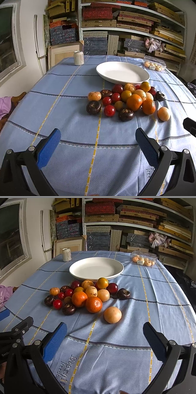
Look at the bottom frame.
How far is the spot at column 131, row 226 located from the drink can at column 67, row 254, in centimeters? 111.8 centimeters
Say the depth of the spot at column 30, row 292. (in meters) 0.346 meters
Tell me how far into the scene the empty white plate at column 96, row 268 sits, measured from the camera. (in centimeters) 45.8 centimeters
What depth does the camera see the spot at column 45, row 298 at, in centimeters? 28.7 centimeters
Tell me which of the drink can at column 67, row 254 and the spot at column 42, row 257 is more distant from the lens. the spot at column 42, row 257
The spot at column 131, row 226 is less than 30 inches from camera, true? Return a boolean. false
